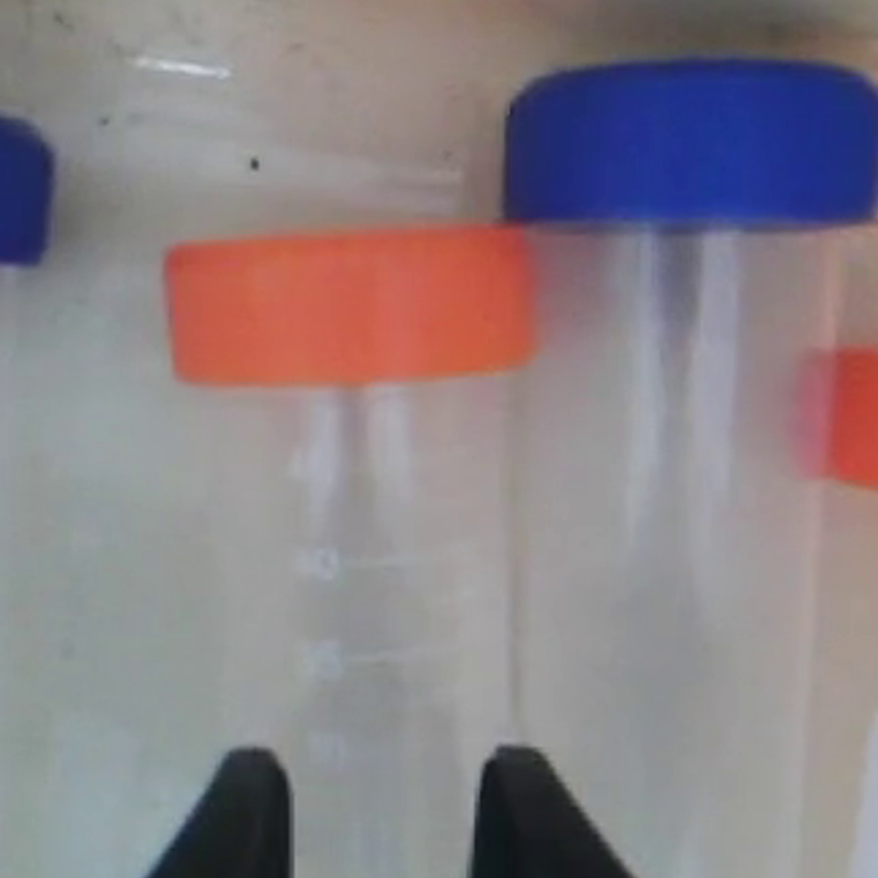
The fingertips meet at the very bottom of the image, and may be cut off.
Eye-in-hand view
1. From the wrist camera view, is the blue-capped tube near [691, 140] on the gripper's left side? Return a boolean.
false
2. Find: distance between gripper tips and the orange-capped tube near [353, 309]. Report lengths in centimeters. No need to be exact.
5
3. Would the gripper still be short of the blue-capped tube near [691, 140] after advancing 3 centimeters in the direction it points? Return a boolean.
false
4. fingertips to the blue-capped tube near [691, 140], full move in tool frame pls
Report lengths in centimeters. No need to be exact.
right: 3, up: 6, forward: 1
